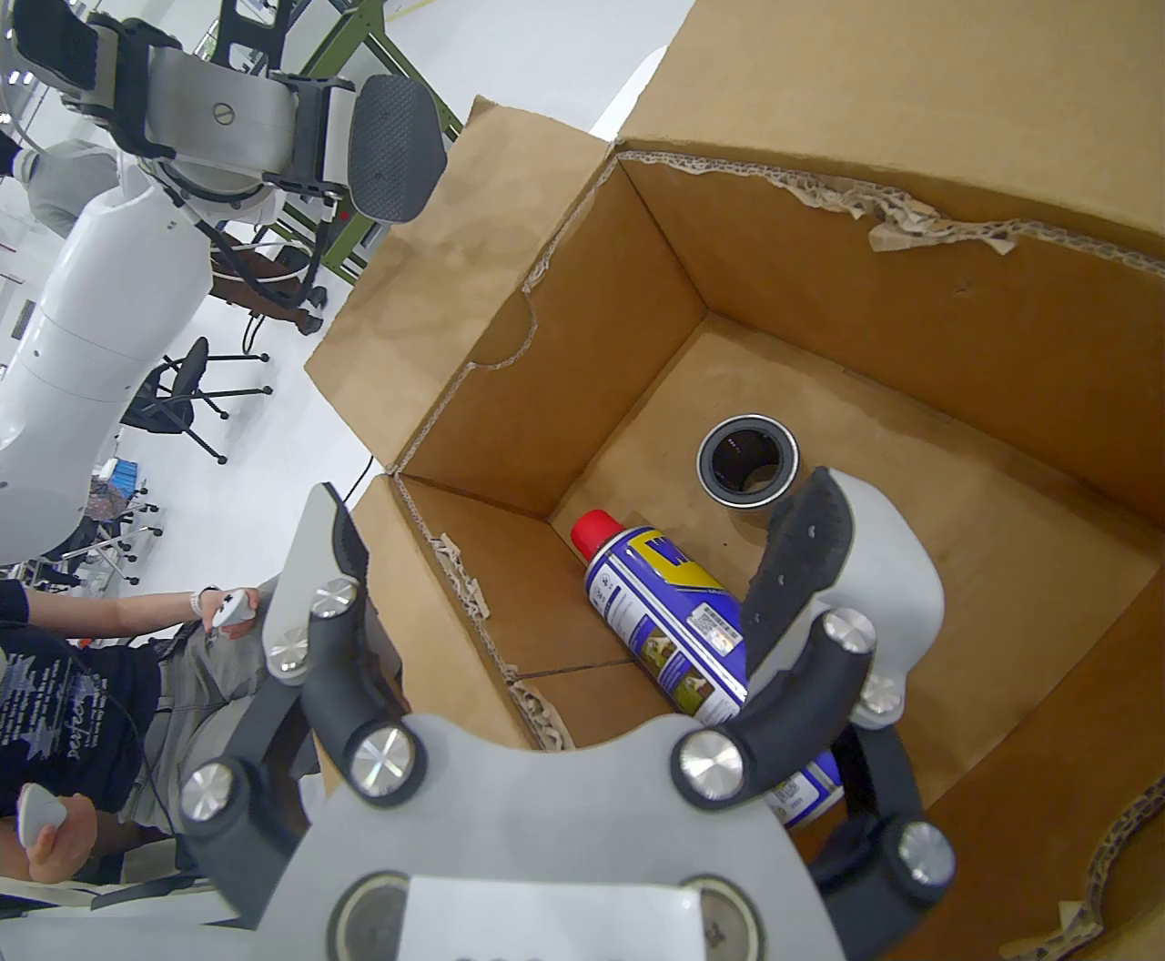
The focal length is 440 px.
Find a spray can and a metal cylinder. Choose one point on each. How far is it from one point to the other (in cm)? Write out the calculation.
Spray can: pixel (665, 609), depth ≈ 23.1 cm
Metal cylinder: pixel (750, 461), depth ≈ 25.7 cm
Gap across the image ≈ 9.7 cm
Depth gap = 25.7 − 23.1 = 2.6 cm
Total distance = √(gap across the image² + depth gap²) = √(9.7² + 2.6²) = 10.0 cm
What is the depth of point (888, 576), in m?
0.072
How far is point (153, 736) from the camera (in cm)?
66.5
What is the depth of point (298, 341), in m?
2.477
